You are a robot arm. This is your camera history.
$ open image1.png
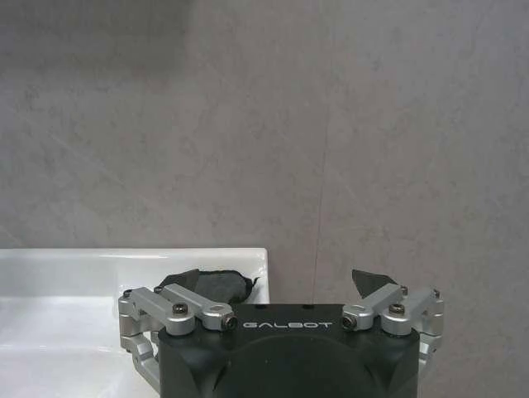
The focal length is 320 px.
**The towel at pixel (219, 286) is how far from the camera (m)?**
0.424 m

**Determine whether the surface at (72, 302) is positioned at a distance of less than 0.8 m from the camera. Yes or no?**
Yes

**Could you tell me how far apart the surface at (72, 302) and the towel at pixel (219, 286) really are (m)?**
0.233 m

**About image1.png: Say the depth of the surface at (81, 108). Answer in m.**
0.418 m

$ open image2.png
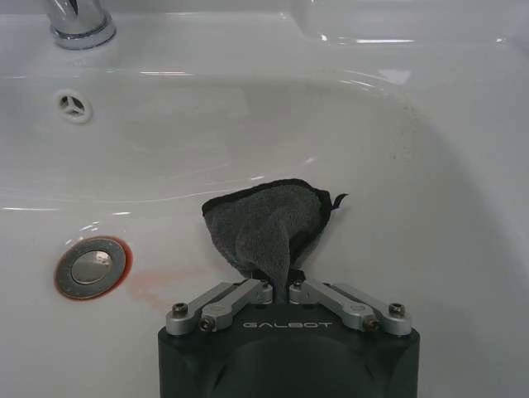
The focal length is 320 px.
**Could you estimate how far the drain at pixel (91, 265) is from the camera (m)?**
0.279 m

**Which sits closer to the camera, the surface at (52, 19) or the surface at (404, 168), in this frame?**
The surface at (404, 168)

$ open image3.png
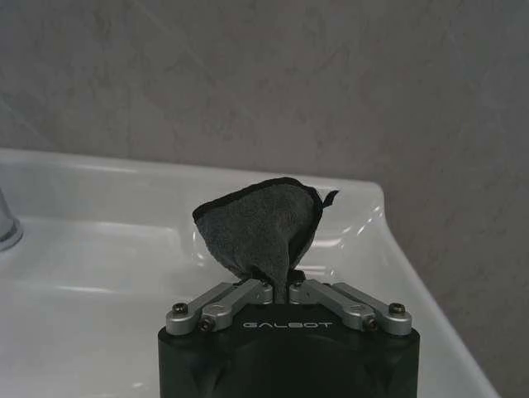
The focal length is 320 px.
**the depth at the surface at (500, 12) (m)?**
0.298 m

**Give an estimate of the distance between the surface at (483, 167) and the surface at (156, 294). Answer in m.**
0.394 m

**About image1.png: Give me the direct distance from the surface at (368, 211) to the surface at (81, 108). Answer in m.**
0.430 m

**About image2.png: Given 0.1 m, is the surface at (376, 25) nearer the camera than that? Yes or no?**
No

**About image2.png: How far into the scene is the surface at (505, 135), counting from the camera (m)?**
0.182 m

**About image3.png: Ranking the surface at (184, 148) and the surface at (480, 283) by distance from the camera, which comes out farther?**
The surface at (480, 283)

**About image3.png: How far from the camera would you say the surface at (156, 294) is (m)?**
0.291 m

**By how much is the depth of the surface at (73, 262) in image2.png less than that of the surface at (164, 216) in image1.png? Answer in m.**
0.194 m

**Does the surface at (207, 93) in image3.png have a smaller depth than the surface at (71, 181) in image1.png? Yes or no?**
Yes

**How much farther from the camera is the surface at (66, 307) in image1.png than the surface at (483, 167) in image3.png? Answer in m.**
0.084 m

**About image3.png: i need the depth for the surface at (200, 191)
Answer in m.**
0.345 m

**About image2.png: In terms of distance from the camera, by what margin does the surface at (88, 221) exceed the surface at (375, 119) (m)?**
0.081 m

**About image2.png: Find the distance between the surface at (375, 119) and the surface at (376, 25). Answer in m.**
0.097 m

